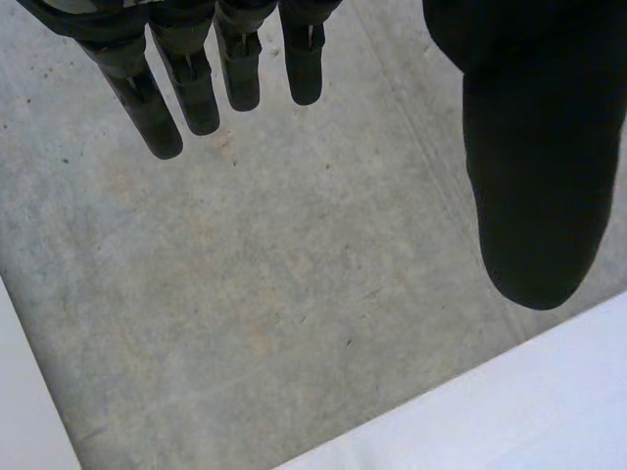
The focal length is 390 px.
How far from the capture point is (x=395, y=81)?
0.517m

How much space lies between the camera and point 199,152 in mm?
501

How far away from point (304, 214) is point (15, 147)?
38.4cm

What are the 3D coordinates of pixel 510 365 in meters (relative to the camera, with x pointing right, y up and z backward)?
(0.236, -0.153, -0.458)

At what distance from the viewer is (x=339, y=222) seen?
0.500 meters

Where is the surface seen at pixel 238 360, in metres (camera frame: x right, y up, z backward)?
(-0.096, -0.155, -0.484)

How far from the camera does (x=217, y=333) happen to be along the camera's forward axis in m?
0.485

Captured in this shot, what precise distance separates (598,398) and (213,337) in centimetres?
45.3

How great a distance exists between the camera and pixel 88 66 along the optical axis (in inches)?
19.82

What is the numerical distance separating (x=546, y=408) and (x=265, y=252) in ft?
1.229

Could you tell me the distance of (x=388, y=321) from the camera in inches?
19.45

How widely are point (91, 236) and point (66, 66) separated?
0.230m

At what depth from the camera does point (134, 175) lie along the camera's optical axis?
496mm

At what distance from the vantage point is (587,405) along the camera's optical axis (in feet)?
1.399

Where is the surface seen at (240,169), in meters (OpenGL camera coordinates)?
(-0.096, 0.089, -0.501)

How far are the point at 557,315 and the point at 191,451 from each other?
50.2 cm

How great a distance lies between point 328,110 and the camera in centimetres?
51.1

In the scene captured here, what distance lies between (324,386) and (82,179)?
40.9 centimetres
